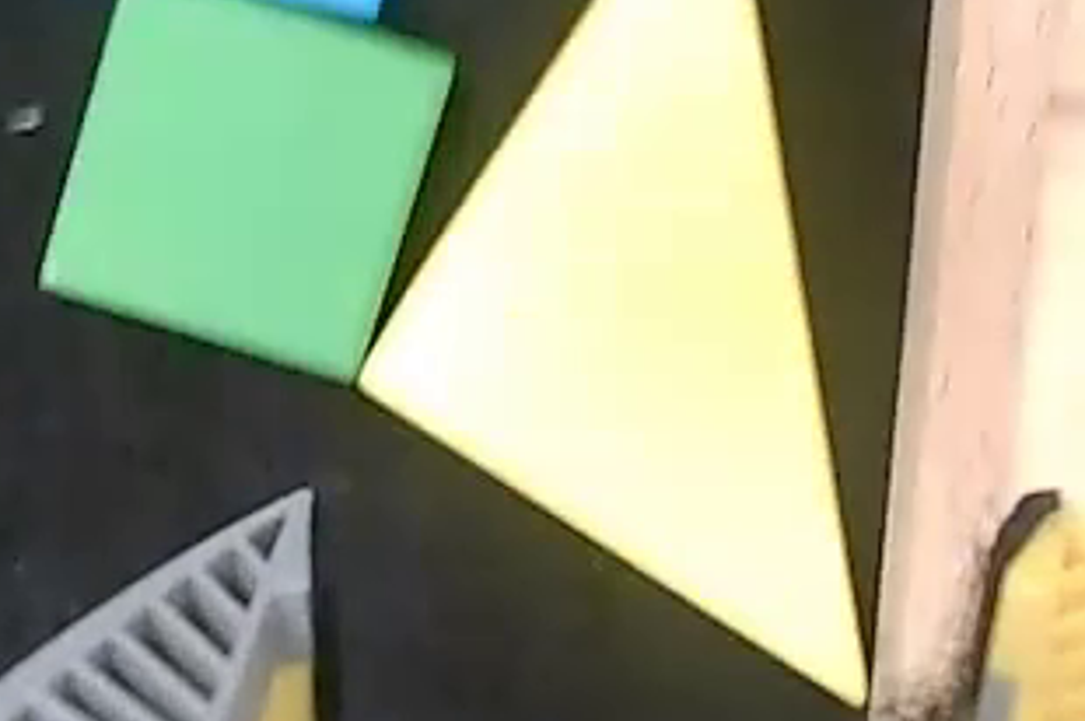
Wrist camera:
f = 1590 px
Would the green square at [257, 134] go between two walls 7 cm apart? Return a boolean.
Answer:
True
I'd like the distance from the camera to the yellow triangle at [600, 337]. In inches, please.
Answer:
6.5 in.
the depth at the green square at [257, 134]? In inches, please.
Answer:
6.3 in.
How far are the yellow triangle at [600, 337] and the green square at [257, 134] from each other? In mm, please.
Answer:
41 mm.
